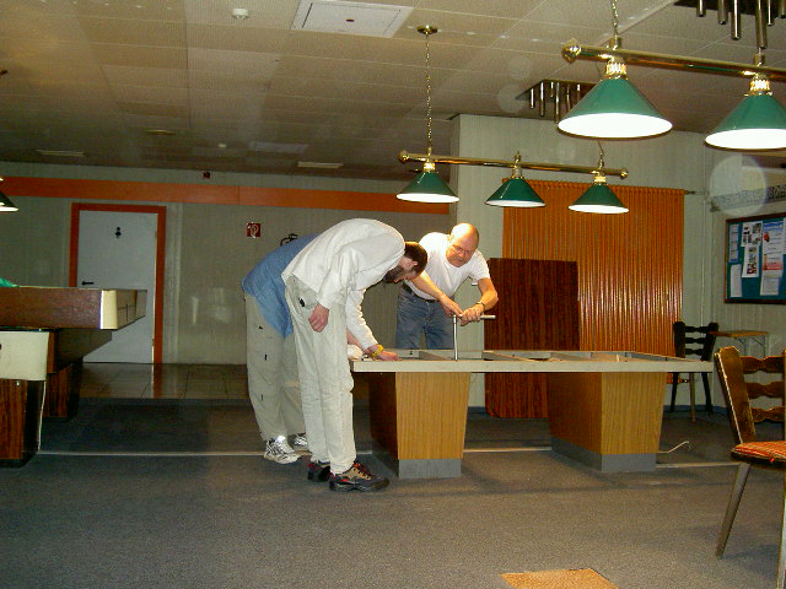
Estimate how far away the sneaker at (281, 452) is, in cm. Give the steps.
Edge pixels: (263, 456), (300, 456)
True span parallel to the image plane ≈ 22.3 cm
Span in pixels = 300 − 263 = 37 px
Focal length ≈ 880 px
Depth = focal length × true span / span in pixels = 880 × 22.3 / 37 = 530.4 cm
